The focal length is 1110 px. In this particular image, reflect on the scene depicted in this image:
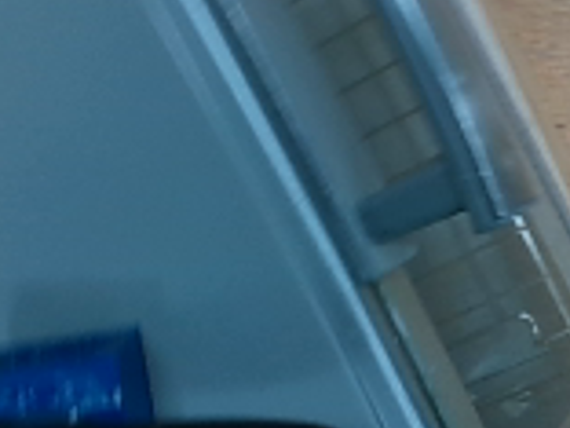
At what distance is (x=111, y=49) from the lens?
297mm

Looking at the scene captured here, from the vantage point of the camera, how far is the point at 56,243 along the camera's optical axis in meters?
0.311

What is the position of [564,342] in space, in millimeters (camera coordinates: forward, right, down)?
(386, 98, 45)

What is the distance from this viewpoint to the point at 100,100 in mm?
300

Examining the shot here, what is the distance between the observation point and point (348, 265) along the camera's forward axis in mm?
291

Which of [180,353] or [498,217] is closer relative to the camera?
[498,217]

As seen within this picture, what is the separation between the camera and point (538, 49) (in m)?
0.503

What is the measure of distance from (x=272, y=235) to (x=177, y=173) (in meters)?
0.030

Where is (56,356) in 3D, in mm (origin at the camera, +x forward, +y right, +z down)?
(286, -57, 36)

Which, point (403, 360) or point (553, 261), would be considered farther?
point (553, 261)

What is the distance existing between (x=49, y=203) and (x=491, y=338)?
0.168 metres

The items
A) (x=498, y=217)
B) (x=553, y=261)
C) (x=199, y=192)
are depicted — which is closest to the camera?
(x=498, y=217)

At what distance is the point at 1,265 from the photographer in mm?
318

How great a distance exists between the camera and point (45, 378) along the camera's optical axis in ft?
0.891

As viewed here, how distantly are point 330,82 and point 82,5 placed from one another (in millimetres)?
68

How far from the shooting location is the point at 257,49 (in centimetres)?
29.3

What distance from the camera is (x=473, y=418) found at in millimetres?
300

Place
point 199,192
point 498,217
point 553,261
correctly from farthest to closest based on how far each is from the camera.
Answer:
1. point 553,261
2. point 199,192
3. point 498,217

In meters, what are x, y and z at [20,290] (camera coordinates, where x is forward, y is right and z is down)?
(0.318, -0.073, 0.021)

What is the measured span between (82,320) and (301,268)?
65 mm

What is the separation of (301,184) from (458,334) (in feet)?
0.439

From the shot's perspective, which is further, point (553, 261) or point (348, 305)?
point (553, 261)

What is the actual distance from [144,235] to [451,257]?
0.135 metres
